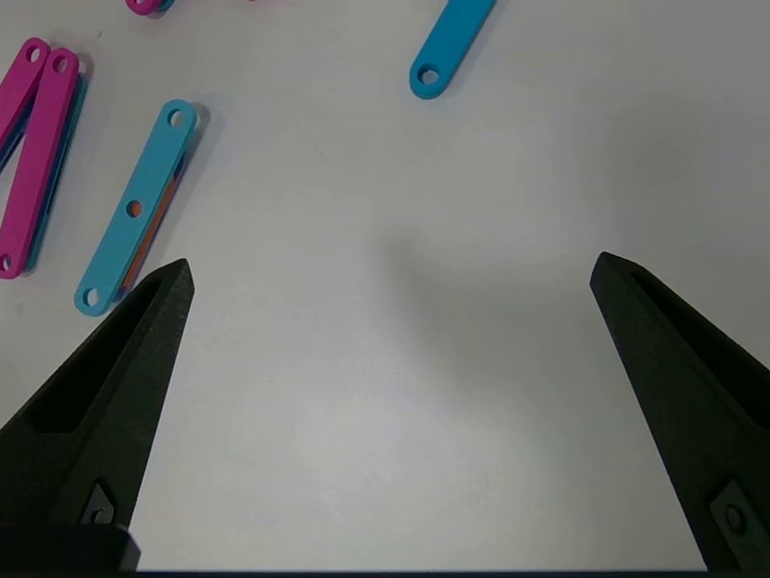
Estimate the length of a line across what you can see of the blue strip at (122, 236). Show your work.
Physical size ≈ 11.8 cm
Edge pixels: (87, 314), (186, 101)
Size in pixels = √((186 - 87)² + (314 - 101)²) = 235 px
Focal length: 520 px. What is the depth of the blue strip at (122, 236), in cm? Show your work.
Depth = focal length · physical size / size in pixels = 520 · 11.8 / 235 = 26.1 cm
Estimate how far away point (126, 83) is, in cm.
28.4
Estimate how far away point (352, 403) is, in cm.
23.8
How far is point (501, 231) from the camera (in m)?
0.228
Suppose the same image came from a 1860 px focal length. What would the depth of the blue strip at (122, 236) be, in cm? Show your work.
Depth = focal length · physical size / size in pixels = 1860 · 11.8 / 235 = 93.4 cm
